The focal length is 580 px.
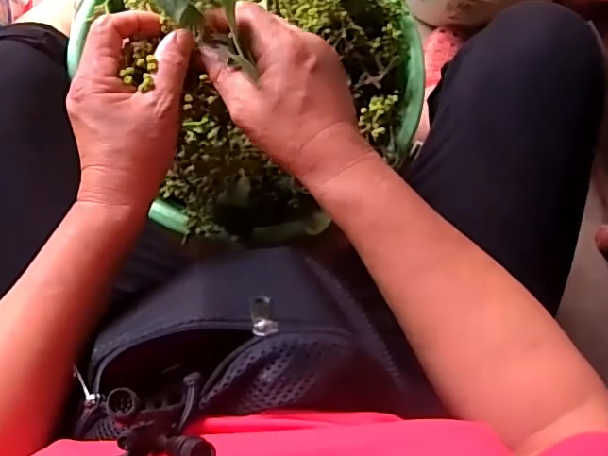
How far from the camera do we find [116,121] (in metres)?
0.334

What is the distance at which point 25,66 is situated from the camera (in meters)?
0.423

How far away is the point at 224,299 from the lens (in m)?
0.326

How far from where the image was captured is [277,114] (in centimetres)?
34.4

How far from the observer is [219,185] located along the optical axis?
1.574ft

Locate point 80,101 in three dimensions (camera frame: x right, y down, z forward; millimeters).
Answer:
(-132, -81, 331)

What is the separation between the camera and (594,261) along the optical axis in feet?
2.854

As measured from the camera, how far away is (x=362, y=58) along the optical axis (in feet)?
1.676

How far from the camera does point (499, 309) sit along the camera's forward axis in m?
0.324

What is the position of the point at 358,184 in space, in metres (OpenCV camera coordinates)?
(0.033, -0.026, 0.344)

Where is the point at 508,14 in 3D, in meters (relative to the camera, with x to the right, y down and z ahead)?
(0.160, -0.162, 0.400)

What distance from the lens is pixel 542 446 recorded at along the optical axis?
0.298m
